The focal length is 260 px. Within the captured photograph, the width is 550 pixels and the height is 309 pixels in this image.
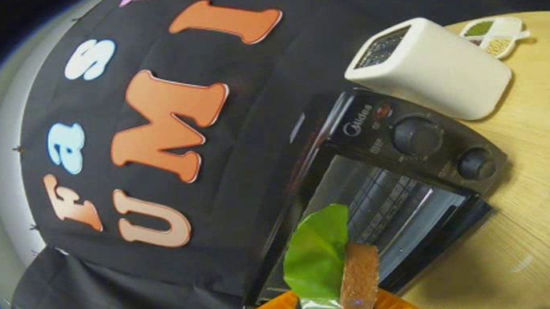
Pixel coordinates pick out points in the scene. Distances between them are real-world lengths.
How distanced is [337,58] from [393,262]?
0.578 metres

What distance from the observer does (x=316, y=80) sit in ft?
2.178

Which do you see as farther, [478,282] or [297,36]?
[297,36]

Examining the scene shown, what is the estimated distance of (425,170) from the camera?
197mm

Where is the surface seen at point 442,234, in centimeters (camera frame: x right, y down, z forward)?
(17.2, 9.1, 22.0)

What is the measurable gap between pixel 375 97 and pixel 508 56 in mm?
270

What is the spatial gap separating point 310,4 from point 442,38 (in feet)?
1.522

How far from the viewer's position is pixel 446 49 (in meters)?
0.236

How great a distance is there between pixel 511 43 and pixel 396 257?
394mm

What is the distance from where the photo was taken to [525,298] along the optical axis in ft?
0.345

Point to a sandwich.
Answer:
(356, 285)

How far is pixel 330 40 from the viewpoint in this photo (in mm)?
616

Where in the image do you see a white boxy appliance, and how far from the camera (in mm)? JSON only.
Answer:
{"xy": [437, 69], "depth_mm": 247}

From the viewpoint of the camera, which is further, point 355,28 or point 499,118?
point 355,28

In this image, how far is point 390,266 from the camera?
266mm

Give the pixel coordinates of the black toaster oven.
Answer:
(392,181)

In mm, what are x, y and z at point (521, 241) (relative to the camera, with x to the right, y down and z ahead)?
(213, 78, 141)

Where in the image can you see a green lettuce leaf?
(316,258)

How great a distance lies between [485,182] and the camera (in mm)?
194

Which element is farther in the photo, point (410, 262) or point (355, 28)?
point (355, 28)

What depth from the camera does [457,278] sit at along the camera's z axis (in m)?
0.194
